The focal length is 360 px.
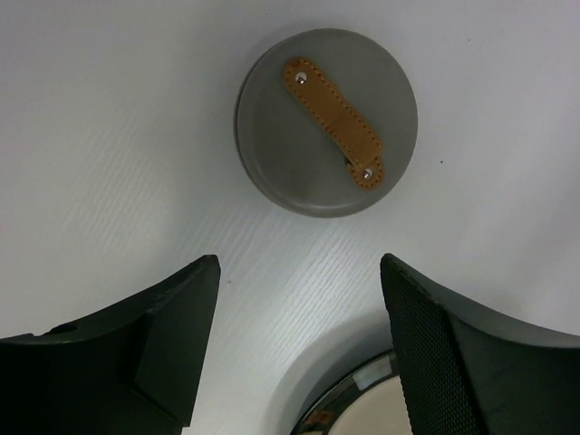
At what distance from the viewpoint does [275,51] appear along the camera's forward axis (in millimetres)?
187

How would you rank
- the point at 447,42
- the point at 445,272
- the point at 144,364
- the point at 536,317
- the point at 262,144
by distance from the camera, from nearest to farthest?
the point at 144,364 < the point at 262,144 < the point at 447,42 < the point at 445,272 < the point at 536,317

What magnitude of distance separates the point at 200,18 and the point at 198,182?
9.2 cm

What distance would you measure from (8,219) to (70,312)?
0.215ft

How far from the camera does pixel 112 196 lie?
21.0cm

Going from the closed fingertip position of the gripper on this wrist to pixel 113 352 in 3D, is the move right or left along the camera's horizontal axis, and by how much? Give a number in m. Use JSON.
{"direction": "left", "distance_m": 0.036}

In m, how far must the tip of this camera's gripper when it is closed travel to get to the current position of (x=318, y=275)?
0.094

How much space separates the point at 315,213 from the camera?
0.699ft

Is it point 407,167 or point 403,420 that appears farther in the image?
point 403,420

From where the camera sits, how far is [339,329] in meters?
0.251

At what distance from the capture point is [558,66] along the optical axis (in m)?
0.236

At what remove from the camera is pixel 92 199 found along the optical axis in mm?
208

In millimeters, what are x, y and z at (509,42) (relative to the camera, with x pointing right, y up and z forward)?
(140, 114, 227)

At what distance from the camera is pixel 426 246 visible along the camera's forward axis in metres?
0.248

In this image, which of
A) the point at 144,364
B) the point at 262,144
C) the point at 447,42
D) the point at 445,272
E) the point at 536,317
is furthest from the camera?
the point at 536,317

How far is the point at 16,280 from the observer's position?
21.1 centimetres

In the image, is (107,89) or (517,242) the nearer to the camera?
(107,89)

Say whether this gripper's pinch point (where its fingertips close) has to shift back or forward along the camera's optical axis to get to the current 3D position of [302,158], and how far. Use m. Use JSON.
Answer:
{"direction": "forward", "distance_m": 0.050}

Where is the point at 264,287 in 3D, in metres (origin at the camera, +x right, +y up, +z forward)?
(-0.020, -0.046, 0.236)

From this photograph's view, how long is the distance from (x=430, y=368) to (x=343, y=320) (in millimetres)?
163

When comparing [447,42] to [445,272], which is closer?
[447,42]

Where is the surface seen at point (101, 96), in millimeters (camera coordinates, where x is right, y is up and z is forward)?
(-109, 69, 198)

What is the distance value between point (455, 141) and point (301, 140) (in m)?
0.111

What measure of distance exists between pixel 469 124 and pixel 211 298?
201 millimetres

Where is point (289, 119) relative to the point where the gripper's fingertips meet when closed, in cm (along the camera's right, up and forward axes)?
(-0.4, 7.3, 4.4)

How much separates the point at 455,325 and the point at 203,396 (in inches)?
8.70

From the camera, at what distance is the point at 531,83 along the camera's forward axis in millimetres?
235
